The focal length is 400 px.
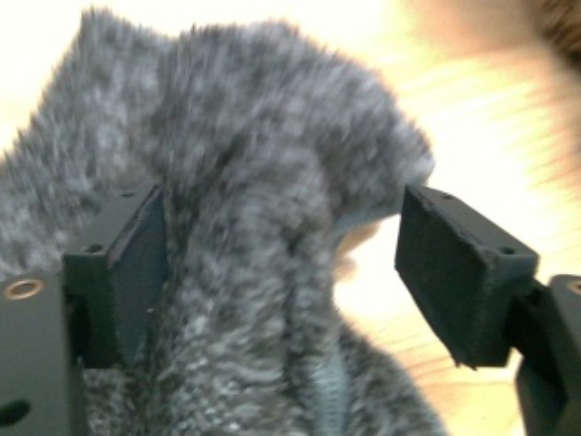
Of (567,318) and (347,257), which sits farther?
(347,257)

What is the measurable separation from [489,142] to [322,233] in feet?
0.373

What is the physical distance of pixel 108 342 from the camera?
69mm

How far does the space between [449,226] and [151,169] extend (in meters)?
0.092

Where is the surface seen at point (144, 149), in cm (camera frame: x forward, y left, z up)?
(13.4, 5.1, 2.4)

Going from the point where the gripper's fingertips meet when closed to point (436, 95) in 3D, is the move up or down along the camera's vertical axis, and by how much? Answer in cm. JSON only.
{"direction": "up", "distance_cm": 5.8}

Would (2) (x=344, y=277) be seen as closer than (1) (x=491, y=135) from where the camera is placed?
Yes

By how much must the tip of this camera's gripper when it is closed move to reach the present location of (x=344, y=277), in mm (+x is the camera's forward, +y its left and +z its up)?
(24, -17, -18)

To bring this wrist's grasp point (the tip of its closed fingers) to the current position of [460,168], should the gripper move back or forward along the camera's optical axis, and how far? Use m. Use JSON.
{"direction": "forward", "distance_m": 0.054}

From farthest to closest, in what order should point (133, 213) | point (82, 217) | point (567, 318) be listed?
point (82, 217)
point (133, 213)
point (567, 318)

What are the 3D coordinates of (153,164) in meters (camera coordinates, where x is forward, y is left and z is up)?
(0.128, 0.046, 0.018)

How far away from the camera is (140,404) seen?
0.314 ft

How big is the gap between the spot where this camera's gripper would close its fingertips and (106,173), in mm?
70

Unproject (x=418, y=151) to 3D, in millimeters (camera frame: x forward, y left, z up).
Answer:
(120, -38, 20)

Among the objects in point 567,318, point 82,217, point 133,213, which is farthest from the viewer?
point 82,217

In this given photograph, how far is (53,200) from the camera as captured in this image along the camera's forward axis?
0.130m

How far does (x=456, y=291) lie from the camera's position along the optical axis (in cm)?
8.0

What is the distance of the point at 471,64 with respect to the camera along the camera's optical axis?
200mm

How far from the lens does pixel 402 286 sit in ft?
0.453

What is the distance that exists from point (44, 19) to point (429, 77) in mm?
184

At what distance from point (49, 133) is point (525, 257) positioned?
0.508 feet

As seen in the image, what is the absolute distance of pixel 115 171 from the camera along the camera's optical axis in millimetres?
131

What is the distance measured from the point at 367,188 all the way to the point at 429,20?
0.475 feet

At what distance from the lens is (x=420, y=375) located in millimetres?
123

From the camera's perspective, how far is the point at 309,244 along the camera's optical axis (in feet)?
0.322

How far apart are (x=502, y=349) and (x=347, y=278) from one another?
0.208 feet
